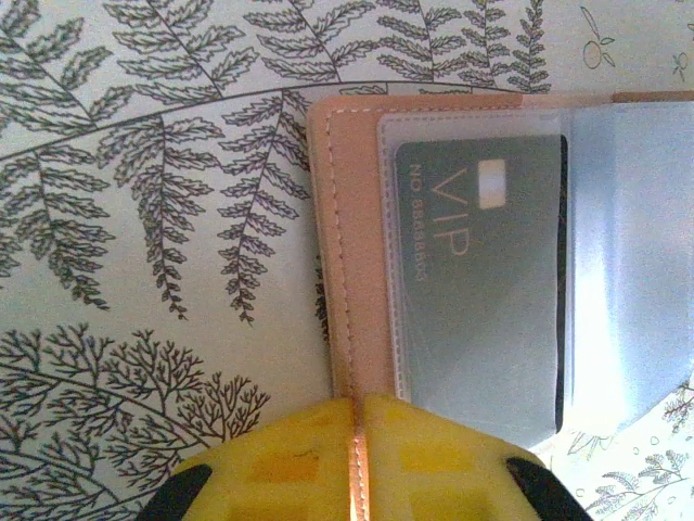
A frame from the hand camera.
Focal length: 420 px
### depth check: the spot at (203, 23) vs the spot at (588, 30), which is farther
Looks like the spot at (588, 30).

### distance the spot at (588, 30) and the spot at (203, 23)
About 11.0 centimetres.

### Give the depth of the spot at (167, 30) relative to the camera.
Estimated at 7.1 centimetres.

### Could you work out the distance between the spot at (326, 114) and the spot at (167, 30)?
Close to 3.1 centimetres.

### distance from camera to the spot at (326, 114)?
Its depth is about 8.2 centimetres.

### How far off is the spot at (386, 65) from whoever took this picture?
Around 9.2 centimetres.

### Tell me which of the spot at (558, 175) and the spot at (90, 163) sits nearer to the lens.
The spot at (90, 163) is in front.

